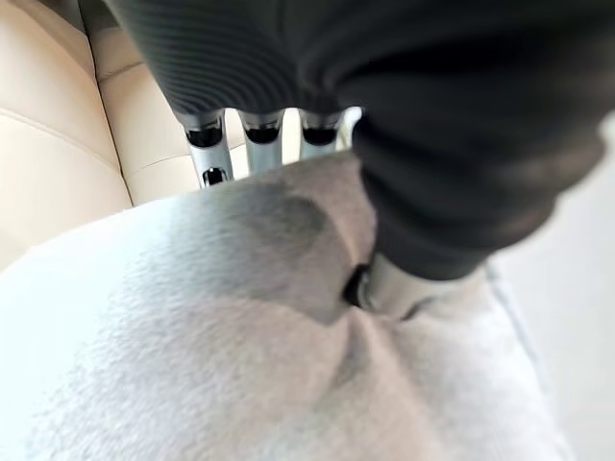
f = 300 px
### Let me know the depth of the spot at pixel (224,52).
Somewhere near 6.2 cm.

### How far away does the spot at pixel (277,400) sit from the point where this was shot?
Depth: 9.5 cm.

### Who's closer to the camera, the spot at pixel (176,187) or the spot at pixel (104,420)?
The spot at pixel (104,420) is closest.

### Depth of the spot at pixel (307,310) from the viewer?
It's about 10.5 cm away.

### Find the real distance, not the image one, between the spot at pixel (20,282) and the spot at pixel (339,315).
Approximately 10.2 cm.

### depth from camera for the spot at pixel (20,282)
9.3 cm, roughly.

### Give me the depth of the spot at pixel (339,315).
Approximately 10.7 cm.

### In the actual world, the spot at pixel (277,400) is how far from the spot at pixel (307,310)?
approx 3.0 cm

